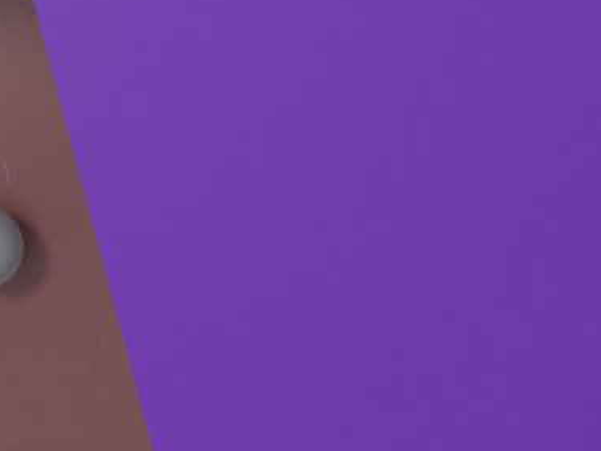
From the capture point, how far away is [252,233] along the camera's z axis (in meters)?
0.210

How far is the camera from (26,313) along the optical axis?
500 mm

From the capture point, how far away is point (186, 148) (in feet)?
0.679

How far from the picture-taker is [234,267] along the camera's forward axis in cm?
21.1

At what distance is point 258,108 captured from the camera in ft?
0.680

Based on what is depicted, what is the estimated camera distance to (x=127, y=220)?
0.207 metres

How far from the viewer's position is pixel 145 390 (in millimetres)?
212

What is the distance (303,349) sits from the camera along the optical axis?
0.214 m

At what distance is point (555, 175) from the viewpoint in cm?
21.4
